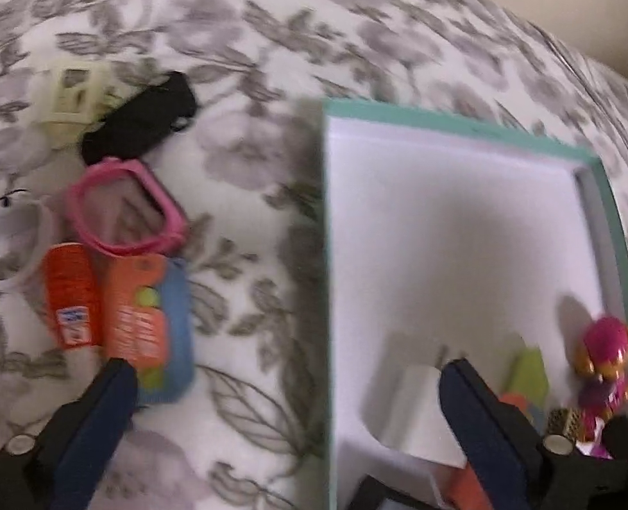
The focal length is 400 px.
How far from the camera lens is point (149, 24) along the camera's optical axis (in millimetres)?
233

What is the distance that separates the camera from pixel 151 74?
0.219 metres

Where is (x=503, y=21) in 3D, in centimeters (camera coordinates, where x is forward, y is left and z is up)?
(32.4, -20.2, 24.0)

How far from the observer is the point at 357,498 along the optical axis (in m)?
0.158

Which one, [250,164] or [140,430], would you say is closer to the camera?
[140,430]

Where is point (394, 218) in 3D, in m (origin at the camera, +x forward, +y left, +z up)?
(0.217, -0.045, 0.020)

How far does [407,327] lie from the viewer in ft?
0.652

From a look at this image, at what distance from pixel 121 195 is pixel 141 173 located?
0.025 m

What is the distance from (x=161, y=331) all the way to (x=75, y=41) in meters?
0.230

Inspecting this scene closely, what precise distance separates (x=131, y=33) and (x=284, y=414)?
26.8cm

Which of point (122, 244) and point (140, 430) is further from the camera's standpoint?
point (122, 244)

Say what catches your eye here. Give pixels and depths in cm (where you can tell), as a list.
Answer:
- black case (140,119): 18.7 cm
- teal-rimmed white box (609,224): 23.6 cm
- white charger (423,410): 16.0 cm
- white ring (9,250)

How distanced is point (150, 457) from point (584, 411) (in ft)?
0.830

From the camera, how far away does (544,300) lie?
221 millimetres

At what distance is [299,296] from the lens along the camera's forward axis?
196 mm

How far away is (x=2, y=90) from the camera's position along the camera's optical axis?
199 mm

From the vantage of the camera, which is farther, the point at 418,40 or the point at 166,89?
the point at 418,40

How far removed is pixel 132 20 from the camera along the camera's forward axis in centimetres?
23.3
